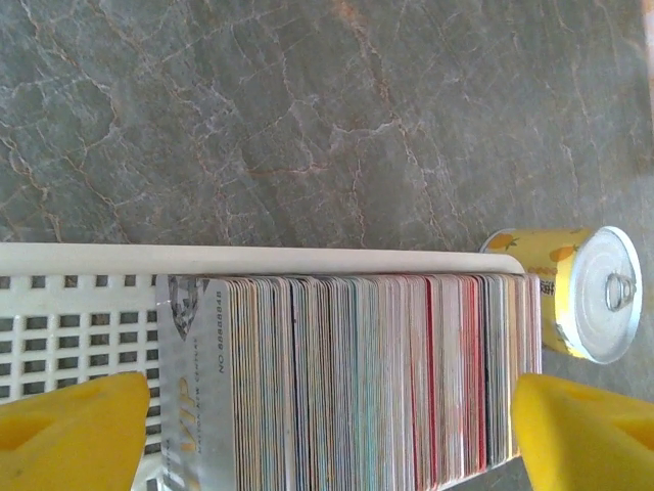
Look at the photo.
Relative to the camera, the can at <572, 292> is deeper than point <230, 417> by 84 millimeters.
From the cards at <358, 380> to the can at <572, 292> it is 131 millimeters.
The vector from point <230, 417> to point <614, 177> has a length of 372 millimeters.
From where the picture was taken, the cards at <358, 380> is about 138 millimeters away.
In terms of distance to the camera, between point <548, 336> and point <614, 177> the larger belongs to point <614, 177>.
